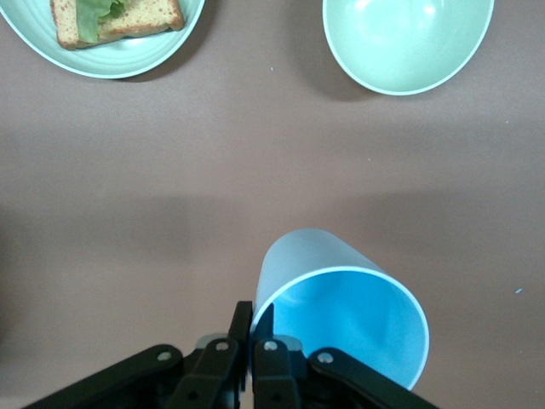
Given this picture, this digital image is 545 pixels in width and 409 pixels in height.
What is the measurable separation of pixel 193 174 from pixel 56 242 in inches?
7.23

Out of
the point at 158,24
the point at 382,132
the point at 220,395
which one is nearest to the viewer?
the point at 220,395

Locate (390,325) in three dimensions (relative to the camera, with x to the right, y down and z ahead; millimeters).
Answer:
(55, 56, 158)

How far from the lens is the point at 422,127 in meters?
0.340

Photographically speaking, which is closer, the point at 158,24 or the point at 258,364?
the point at 258,364

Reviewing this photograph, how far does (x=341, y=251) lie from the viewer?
0.150 meters

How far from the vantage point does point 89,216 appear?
37.0 centimetres

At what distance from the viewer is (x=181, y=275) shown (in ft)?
1.277

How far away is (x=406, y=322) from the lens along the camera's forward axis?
144 mm

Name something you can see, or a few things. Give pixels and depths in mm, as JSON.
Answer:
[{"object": "pale green bowl", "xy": [406, 37], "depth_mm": 306}, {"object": "sandwich plate", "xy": [111, 51], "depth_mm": 319}]

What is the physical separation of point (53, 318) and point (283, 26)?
43.2cm

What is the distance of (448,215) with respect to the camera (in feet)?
1.199

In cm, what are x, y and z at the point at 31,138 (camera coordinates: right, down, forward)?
(-25.9, -7.4, 34.6)

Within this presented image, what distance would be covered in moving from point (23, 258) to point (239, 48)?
0.346 m

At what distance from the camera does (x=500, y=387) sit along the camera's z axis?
0.430 meters

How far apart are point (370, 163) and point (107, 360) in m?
0.408

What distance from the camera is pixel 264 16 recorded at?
12.31 inches

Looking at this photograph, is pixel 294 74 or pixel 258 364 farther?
pixel 294 74
